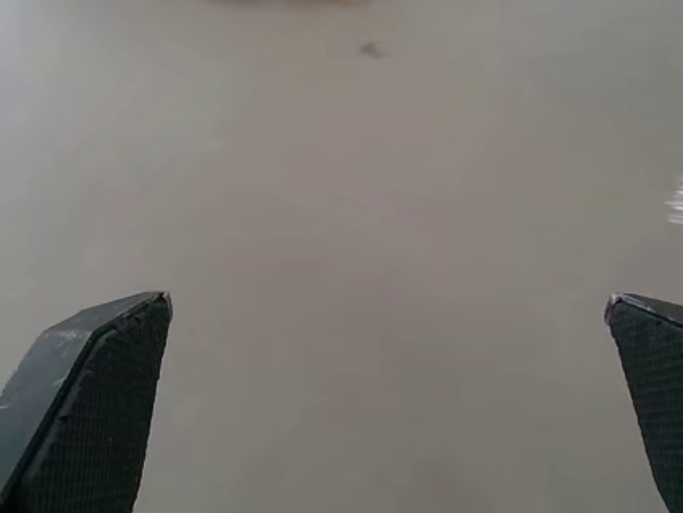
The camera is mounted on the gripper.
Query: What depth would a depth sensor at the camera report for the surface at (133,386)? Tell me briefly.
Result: Somewhere near 8.4 centimeters.
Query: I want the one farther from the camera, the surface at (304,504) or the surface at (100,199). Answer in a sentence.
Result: The farther one is the surface at (100,199).
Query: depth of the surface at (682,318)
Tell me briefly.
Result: Maybe 8.5 centimeters.
